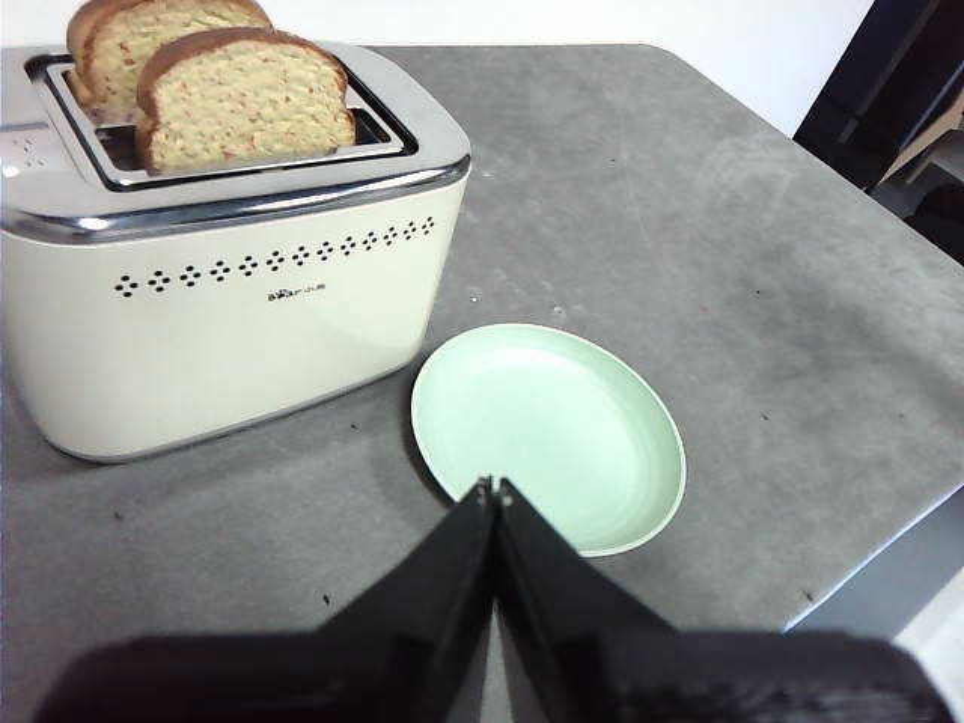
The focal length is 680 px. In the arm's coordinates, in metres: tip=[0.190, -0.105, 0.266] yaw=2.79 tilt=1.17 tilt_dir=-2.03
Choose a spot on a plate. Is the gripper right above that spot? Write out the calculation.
Plate: pixel (550, 430)
Going straight down, the gripper lands: below the picture
Error right in the picture ≈ 0.110 m
Error up in the picture ≈ 0.251 m
Picture right, in the arm's axes = (cos(yaw), sin(yaw)) = (cos(2.79), sin(2.79)) = (-0.939, 0.344)
Picture up, in the arm's axes = (-sin(yaw), cos(yaw)) = (-0.344, -0.939)
Move = error right · picture right + error up · picture up = 0.110 · (-0.939, 0.344) + 0.251 · (-0.344, -0.939) = (-0.190, -0.198) m
New position = tip + move = (0.190, -0.105) + (-0.190, -0.198) = (0.000, -0.303) m
Distance to move = √((-0.190)² + (-0.198)²) = 0.274 m
Lined up (within 0.02 m)? 0.274 ≥ 0.02, so no
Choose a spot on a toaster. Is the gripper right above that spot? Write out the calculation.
Toaster: pixel (228, 302)
Going straight down, the gripper lands: below the picture
Error right in the picture ≈ -0.101 m
Error up in the picture ≈ 0.189 m
Picture right, in the arm's axes = (cos(yaw), sin(yaw)) = (cos(2.79), sin(2.79)) = (-0.939, 0.344)
Picture up, in the arm's axes = (-sin(yaw), cos(yaw)) = (-0.344, -0.939)
Move = error right · picture right + error up · picture up = -0.101 · (-0.939, 0.344) + 0.189 · (-0.344, -0.939) = (0.030, -0.212) m
New position = tip + move = (0.190, -0.105) + (0.030, -0.212) = (0.220, -0.317) m
Distance to move = √(0.030² + (-0.212)²) = 0.214 m
Lined up (within 0.02 m)? 0.214 ≥ 0.02, so no
